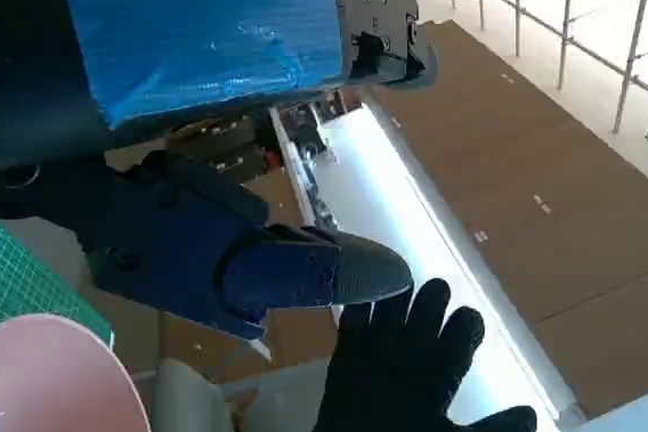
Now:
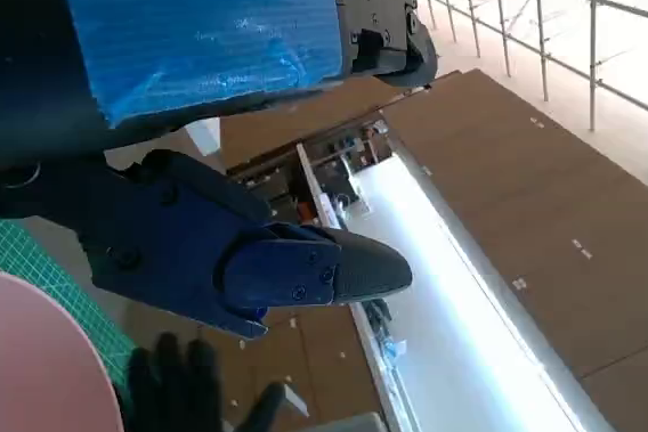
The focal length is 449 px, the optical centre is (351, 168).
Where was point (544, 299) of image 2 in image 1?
[503, 251]
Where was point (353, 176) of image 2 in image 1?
[321, 126]
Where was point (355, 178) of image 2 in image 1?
[323, 128]
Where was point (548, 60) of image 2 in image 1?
[522, 15]
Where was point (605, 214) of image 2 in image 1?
[566, 172]
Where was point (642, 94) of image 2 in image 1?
[611, 53]
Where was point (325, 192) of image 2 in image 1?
[293, 140]
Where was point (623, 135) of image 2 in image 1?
[589, 94]
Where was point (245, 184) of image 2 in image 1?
[211, 131]
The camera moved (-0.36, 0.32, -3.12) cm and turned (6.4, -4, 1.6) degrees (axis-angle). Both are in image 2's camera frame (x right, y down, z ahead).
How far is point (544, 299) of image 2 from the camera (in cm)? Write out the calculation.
Match in image 1: (503, 251)
Lens distortion: small
Corrected for the turn = (503, 251) rotated by (-6.4, 4, -1.6) degrees = (547, 302)
Parallax in x = 547 - 544 = 3 px, too small to triangulate
Estimated depth ≈ 199.6 cm
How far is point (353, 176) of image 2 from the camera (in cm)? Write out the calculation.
Match in image 1: (321, 126)
Lens distortion: small
Corrected for the turn = (321, 126) rotated by (-6.4, 4, -1.6) degrees = (352, 177)
Parallax in x = 352 - 353 = -1 px, too small to triangulate
Estimated depth ≈ 371.6 cm
